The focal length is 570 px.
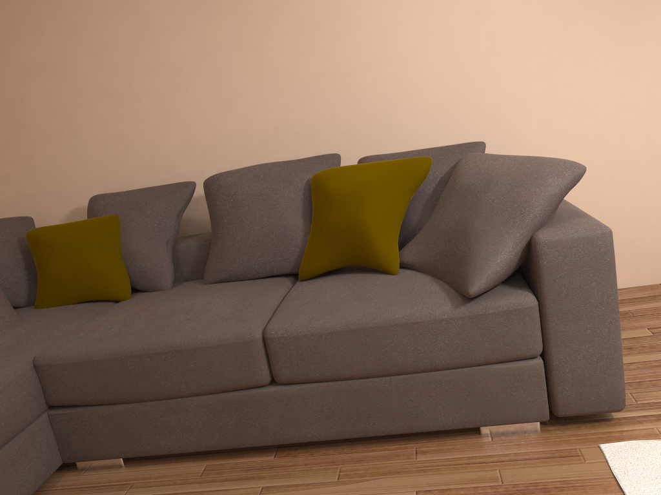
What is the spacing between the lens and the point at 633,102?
10.3 ft

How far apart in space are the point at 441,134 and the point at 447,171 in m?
0.73

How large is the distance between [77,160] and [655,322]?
11.4 feet

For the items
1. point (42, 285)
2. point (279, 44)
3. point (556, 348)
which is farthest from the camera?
point (279, 44)

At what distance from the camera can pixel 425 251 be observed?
2.39 m

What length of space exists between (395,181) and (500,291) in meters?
0.70

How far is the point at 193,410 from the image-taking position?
7.58ft

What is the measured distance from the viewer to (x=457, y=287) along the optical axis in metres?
2.14

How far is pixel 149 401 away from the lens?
91.9 inches

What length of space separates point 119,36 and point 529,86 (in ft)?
7.94

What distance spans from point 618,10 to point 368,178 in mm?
1719

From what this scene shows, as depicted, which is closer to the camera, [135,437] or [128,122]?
[135,437]

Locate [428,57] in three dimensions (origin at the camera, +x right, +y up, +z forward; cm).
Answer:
(55, 107, 323)

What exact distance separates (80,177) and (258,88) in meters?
1.32

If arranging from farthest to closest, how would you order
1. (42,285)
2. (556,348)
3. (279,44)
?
1. (279,44)
2. (42,285)
3. (556,348)

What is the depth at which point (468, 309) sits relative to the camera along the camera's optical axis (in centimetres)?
205

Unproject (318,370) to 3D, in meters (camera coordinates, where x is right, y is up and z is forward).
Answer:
(-0.05, -0.47, 2.18)

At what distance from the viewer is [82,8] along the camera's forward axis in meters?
3.43

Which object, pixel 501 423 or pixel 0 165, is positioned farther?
pixel 0 165

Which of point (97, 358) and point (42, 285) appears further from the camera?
point (42, 285)

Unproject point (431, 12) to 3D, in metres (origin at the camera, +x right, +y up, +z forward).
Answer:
(0.56, 1.30, 3.17)

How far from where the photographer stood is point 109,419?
2376mm

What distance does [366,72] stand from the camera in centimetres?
330
